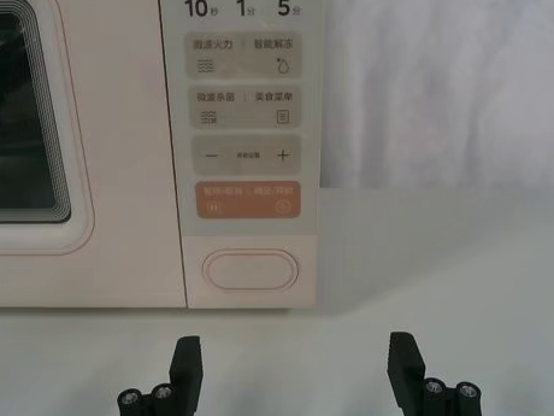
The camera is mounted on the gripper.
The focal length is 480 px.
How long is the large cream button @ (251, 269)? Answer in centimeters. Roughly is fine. 6 centimetres
